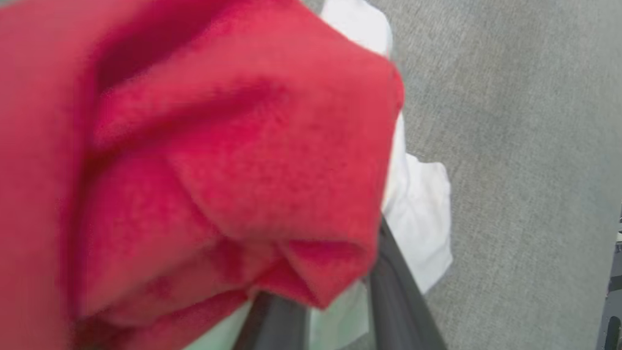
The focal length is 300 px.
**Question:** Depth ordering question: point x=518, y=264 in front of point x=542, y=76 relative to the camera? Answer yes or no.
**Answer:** yes

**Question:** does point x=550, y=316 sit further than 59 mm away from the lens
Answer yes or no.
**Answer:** yes

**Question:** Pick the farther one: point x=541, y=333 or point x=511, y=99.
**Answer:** point x=511, y=99

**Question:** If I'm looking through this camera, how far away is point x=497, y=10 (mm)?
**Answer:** 163

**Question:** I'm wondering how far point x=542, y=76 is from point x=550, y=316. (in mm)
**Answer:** 131

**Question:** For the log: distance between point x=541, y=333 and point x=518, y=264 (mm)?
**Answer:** 34

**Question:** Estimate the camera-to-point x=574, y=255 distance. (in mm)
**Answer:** 146

